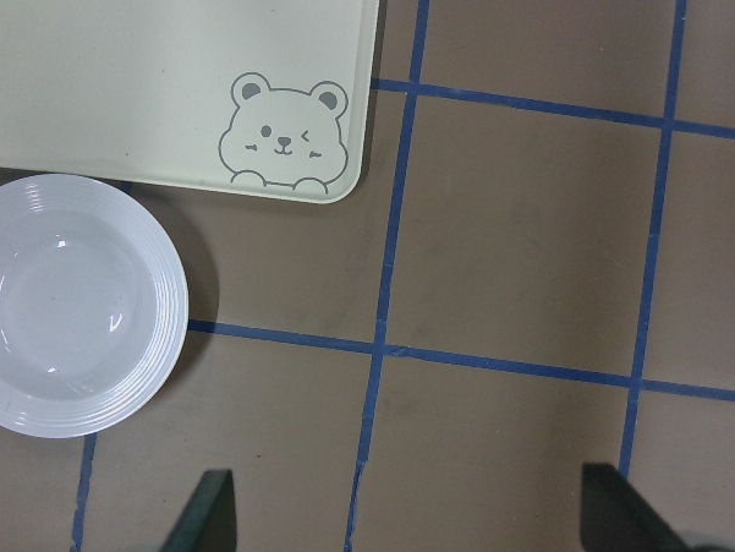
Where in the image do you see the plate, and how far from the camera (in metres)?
(60,304), 0.504 metres

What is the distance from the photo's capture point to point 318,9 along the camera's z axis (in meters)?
0.510

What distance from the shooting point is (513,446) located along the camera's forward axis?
52.1 centimetres

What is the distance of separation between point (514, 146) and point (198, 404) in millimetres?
369

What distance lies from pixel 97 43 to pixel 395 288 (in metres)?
0.346

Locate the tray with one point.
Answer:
[115, 80]

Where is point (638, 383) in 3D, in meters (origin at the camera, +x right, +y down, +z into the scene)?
(0.249, 0.099, 0.523)

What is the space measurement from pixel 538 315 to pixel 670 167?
18.1cm

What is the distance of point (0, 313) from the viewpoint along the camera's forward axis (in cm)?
49.6

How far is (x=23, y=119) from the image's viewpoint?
19.84 inches

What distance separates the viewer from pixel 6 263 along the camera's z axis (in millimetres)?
493

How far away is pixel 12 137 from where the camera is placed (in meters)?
0.504

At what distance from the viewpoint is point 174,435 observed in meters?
0.514

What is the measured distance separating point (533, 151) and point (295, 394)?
309 mm

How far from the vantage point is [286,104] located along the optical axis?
51.0 centimetres

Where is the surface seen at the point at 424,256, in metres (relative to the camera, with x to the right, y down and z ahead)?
(0.052, -0.018, 0.517)
